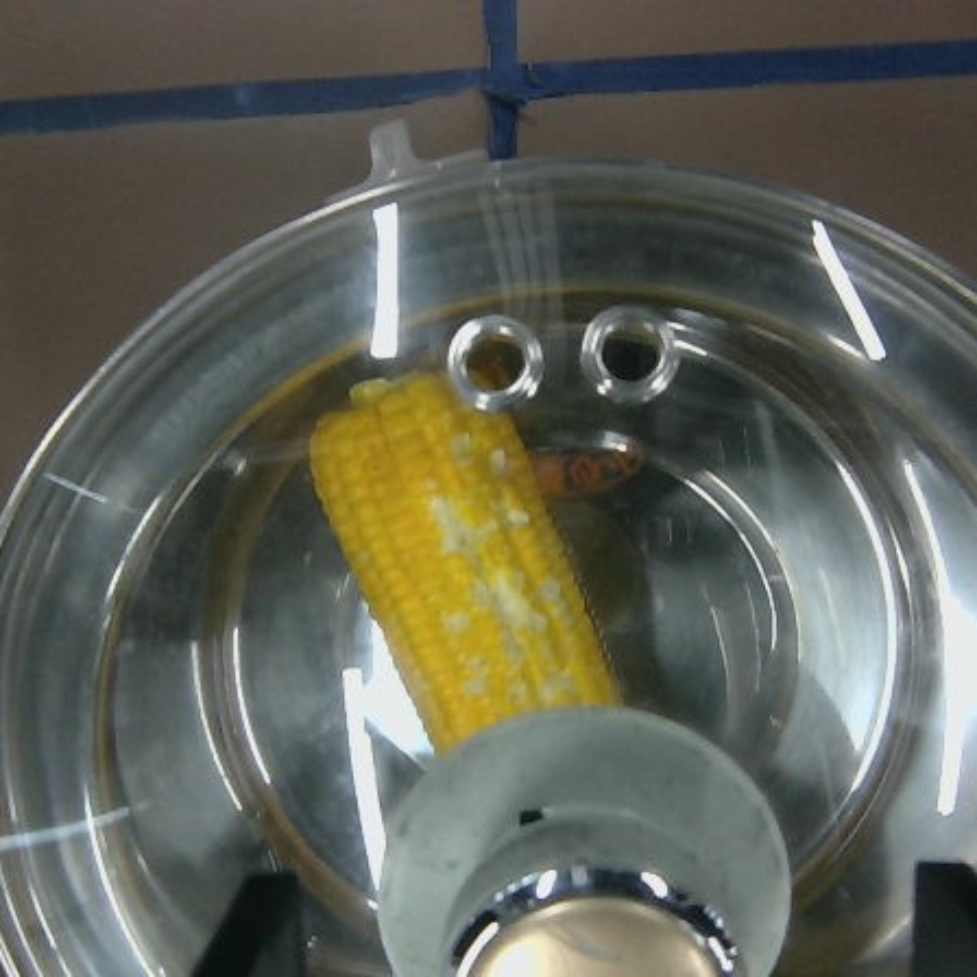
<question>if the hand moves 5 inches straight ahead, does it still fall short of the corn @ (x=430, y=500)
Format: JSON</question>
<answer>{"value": false}</answer>
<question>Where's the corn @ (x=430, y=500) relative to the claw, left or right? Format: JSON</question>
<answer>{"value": "left"}</answer>
